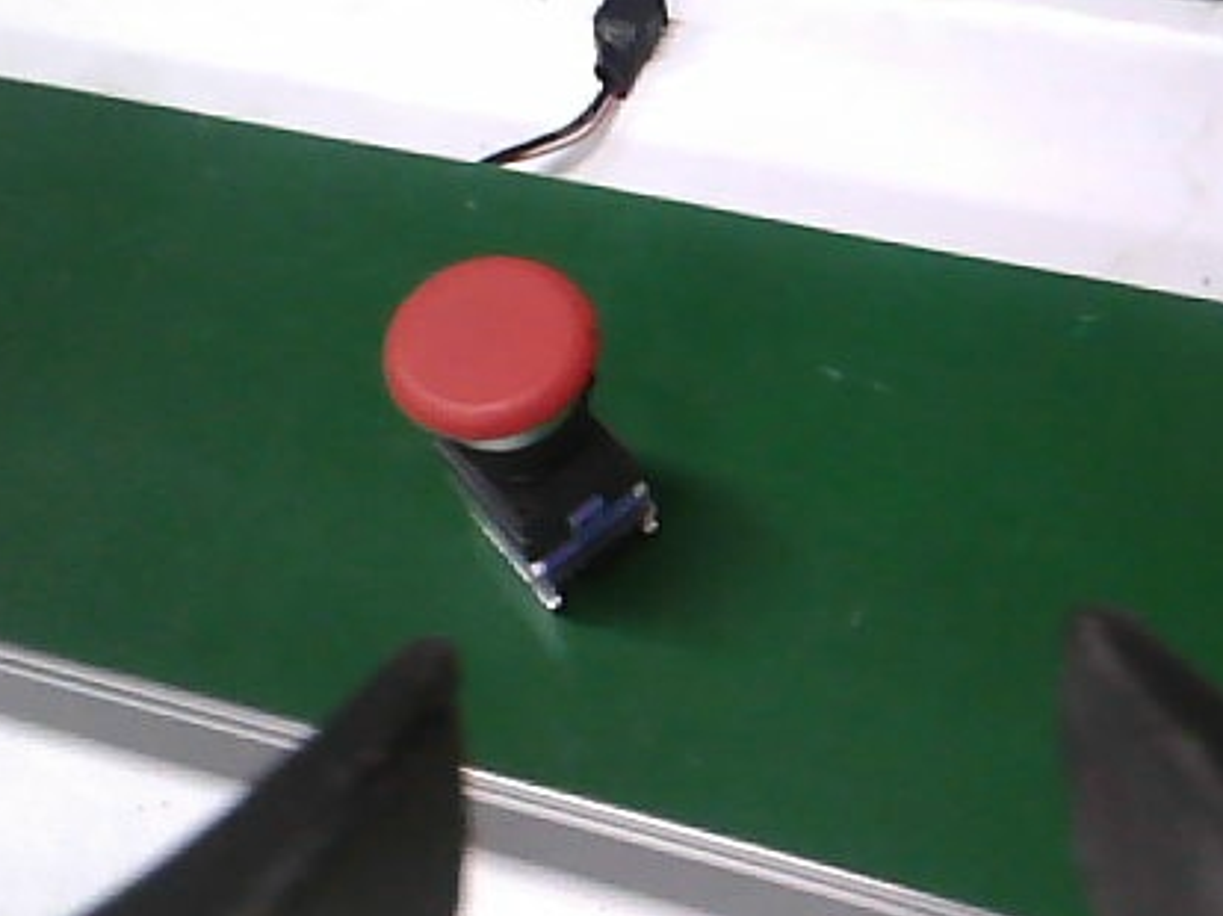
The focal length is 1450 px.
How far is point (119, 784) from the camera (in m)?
0.365
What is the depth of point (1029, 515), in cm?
31.1
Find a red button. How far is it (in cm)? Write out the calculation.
Pixel: (491, 347)
Edges: (385, 350), (598, 350)
Span in the image = 598 - 385 = 213 px
Actual span ~ 3.6 cm
Depth = focal length * actual span / span in the image = 1450 * 3.6 / 213 = 24.5 cm
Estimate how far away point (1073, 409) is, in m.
0.323
